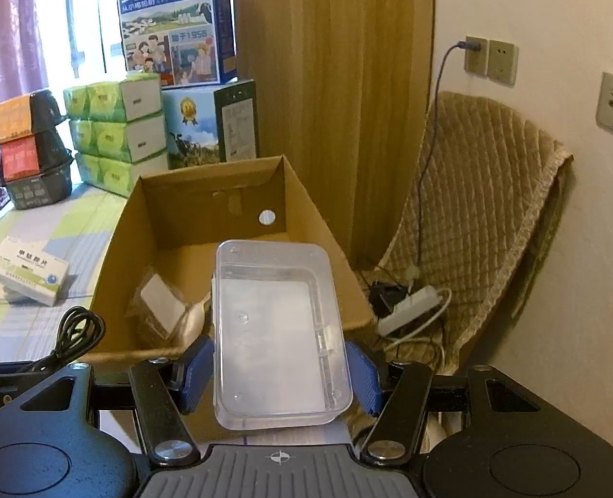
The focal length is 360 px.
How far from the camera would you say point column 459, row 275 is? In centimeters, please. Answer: Approximately 74.2 cm.
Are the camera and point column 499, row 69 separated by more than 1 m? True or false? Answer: False.
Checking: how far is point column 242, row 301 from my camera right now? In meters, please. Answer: Approximately 0.155 m.
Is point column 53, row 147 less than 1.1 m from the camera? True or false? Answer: True.
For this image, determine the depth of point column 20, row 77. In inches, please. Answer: Approximately 45.3 in.
